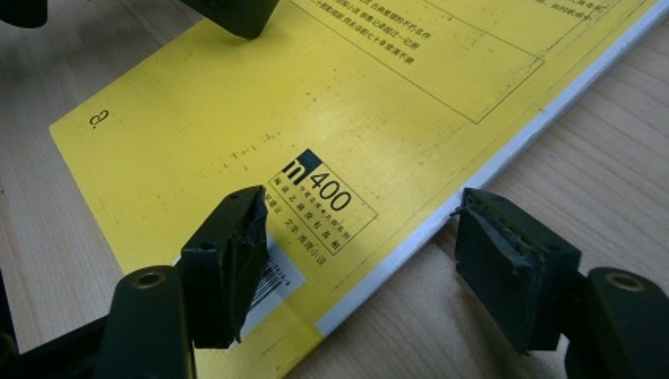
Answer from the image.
In the comparison between the point at 551,308 and the point at 589,95, the closer to the camera is the point at 551,308.
The book at 316,101 has a depth from the camera of 11 cm.
In camera coordinates, the point at 245,220 has a depth of 8 cm.
Between the point at 390,79 and the point at 399,251, the lens is nearest to the point at 399,251.
From the viewpoint of this photo, the point at 346,343 is 11 cm away.
The estimated depth of the point at 89,179 from the camera is 14 cm.
The distance from the point at 89,179 to the book at 316,101 is 10 cm.
The point at 346,343 lies at a distance from the point at 390,79 of about 8 cm.
